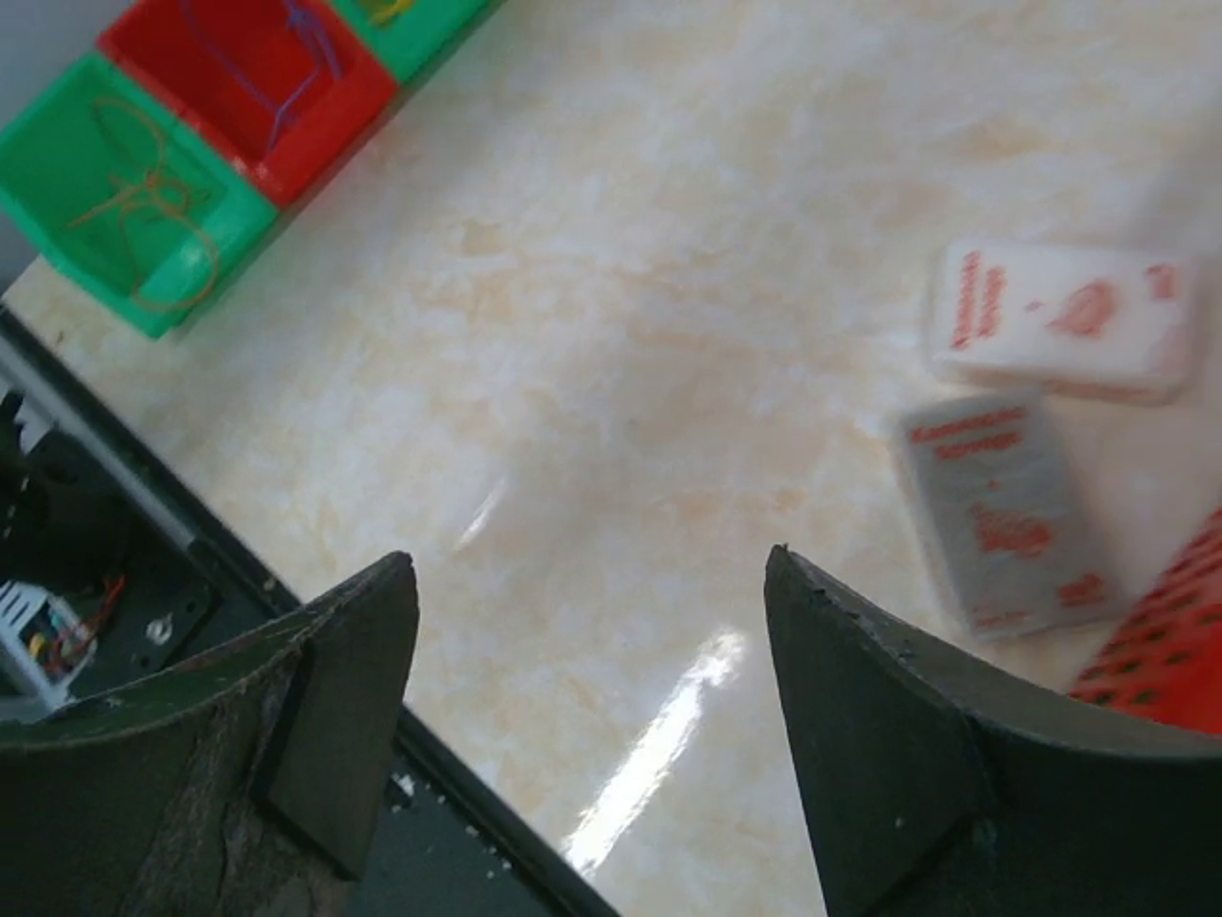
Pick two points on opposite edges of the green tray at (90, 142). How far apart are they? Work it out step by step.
Actual size ≈ 12.0 cm
Opposite edges: (59, 270), (186, 127)
Size in pixels = √((186 - 59)² + (270 - 127)²) = 191 px
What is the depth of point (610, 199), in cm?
47.5
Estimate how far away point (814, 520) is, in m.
0.383
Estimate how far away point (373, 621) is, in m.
0.118
